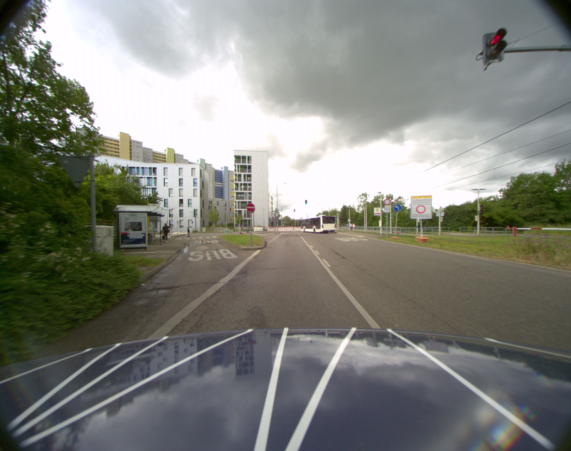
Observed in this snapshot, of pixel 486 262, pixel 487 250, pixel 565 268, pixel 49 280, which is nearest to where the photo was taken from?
pixel 49 280

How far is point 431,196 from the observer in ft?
44.7

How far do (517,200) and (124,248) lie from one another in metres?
63.7

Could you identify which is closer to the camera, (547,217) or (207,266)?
(207,266)

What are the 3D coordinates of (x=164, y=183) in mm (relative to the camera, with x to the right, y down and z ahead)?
(-32634, -11695, 53741)

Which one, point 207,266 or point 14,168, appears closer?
point 14,168

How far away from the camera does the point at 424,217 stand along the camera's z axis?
13.8 metres

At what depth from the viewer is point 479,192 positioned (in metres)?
22.3

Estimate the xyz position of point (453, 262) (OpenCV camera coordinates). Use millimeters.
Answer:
(6419, 1344, 7693)

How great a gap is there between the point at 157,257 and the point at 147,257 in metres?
0.48

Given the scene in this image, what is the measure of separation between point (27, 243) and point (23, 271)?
165cm

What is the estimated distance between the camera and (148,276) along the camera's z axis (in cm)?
651

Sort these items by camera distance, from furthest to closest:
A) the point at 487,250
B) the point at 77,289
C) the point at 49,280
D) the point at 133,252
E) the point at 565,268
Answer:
the point at 133,252, the point at 487,250, the point at 565,268, the point at 77,289, the point at 49,280

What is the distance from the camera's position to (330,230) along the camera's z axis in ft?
105

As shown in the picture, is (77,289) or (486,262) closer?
(77,289)

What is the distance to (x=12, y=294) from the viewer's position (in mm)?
2543

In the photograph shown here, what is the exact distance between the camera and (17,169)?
418 centimetres

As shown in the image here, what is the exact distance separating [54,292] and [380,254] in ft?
35.7

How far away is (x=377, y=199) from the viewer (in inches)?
2189

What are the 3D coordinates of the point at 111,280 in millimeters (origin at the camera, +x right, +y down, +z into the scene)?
(-3975, 1193, 4550)

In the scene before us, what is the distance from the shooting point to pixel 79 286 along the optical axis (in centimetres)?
369

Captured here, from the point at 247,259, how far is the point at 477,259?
383 inches

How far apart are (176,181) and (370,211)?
189 ft
